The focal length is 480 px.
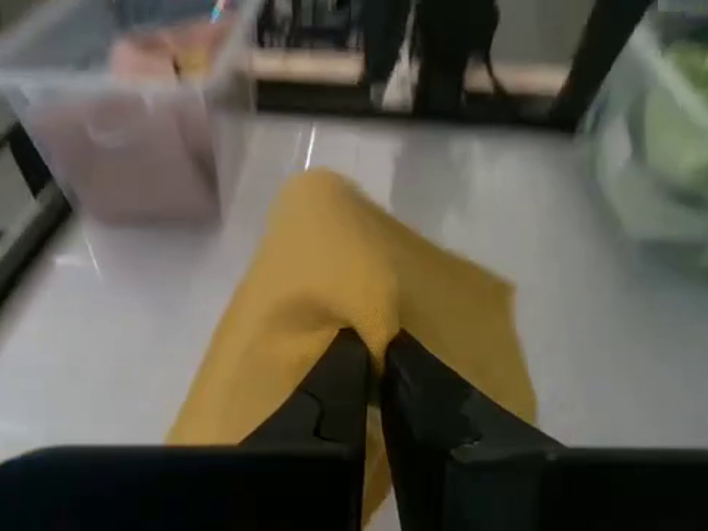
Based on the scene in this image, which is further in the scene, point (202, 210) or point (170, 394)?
point (202, 210)

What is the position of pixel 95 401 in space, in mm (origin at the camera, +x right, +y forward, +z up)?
(-181, 322, -95)

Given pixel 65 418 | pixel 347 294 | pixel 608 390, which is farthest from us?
pixel 608 390

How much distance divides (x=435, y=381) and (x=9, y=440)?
1.121ft

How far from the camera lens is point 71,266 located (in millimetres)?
408

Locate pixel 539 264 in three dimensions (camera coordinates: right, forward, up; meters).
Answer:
(0.163, 0.431, 0.001)

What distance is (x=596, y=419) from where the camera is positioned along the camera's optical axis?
0.330m

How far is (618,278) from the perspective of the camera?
0.424 meters

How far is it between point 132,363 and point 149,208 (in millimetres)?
155

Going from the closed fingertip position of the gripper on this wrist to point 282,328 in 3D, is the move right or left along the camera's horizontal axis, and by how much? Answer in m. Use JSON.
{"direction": "left", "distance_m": 0.024}

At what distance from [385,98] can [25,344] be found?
18.51 inches

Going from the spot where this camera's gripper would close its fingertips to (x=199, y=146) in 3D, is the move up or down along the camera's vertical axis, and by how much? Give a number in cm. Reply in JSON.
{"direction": "up", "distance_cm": 11.7}

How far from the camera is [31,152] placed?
0.486 m

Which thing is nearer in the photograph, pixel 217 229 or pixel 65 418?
pixel 65 418

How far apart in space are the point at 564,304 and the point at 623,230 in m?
0.125

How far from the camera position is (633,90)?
0.420 metres

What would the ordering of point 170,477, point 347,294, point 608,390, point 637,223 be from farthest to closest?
point 637,223, point 608,390, point 347,294, point 170,477

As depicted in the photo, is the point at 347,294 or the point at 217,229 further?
the point at 217,229

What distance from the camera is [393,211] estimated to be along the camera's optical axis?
47.5 centimetres

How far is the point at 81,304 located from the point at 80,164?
119mm

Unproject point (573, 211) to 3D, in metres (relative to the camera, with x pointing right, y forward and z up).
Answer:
(0.217, 0.486, 0.053)

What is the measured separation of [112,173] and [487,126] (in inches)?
16.83

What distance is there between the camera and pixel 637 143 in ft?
1.377

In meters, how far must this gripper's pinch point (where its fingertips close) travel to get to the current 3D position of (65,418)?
0.298

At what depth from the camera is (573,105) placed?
0.579 metres

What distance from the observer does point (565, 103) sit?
579mm

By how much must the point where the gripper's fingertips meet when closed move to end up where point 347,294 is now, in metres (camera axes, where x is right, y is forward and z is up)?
(-0.006, 0.004, 0.013)
